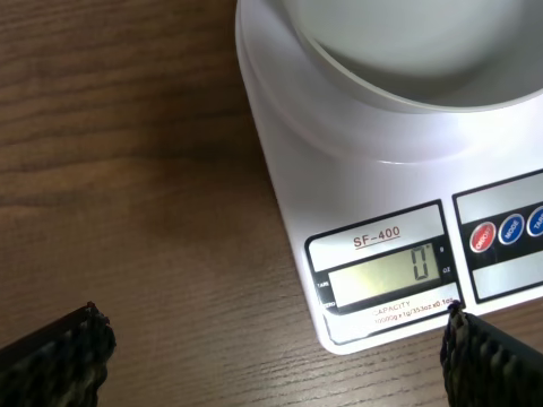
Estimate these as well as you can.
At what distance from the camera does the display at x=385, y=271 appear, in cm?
Approximately 17.3 cm

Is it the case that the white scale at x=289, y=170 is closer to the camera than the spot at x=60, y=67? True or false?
True

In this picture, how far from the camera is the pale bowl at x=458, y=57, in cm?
Approximately 15.7 cm

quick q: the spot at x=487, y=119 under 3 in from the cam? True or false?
False

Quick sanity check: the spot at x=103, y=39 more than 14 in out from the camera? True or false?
False

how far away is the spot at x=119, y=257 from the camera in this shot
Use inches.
Approximately 7.6 in

